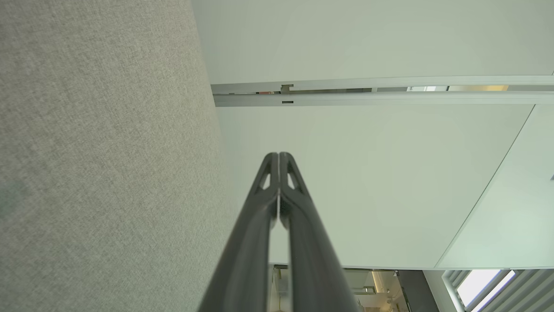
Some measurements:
Say which is nearer to the lens: the spot at pixel <97, 21> or the spot at pixel <276, 77>.
Answer: The spot at pixel <97, 21>.
Say which is nearer to the lens: the spot at pixel <334, 112> or the spot at pixel <361, 0>.
Answer: The spot at pixel <361, 0>.
Say which is nearer to the lens: the spot at pixel <74, 138> or the spot at pixel <107, 224>.
Answer: The spot at pixel <74, 138>.
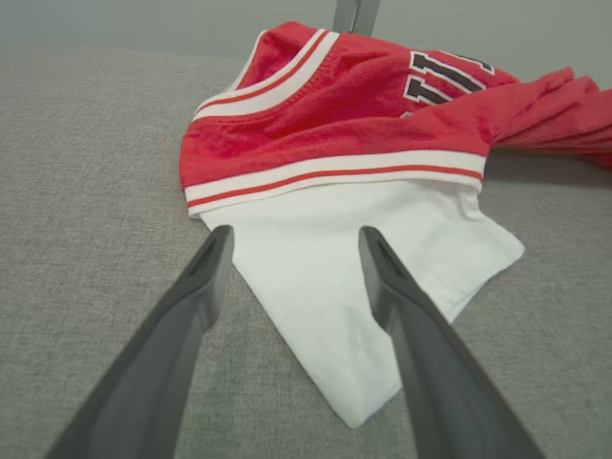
Say which is nearer to the lens: the spot at pixel <524, 21> or the spot at pixel <0, 305>.
Answer: The spot at pixel <0, 305>.
Say which is nearer to the lens: the spot at pixel <560, 15> or the spot at pixel <433, 263>.
Answer: The spot at pixel <433, 263>.
Say which is nearer to the lens: the spot at pixel <382, 67> or the spot at pixel <259, 271>.
Answer: The spot at pixel <259, 271>.
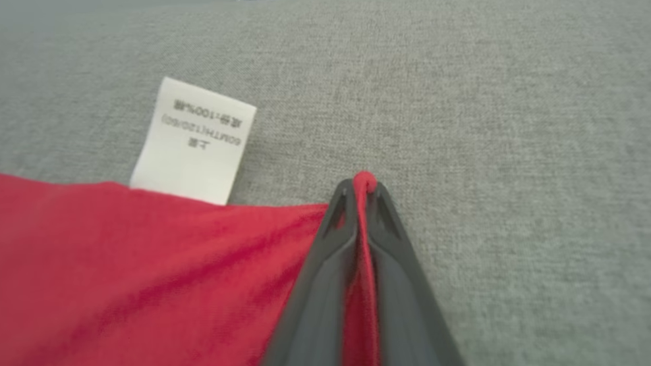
Say which is nearer to the lens: the spot at pixel <499, 47> or the spot at pixel <570, 119>.
Answer: The spot at pixel <570, 119>.
Say which is nearer to the lens: the spot at pixel <145, 85> or the spot at pixel <93, 52>.
Answer: The spot at pixel <145, 85>.
Say which is nearer to the lens: the spot at pixel <314, 102> or the spot at pixel <305, 23>.
Answer: The spot at pixel <314, 102>.
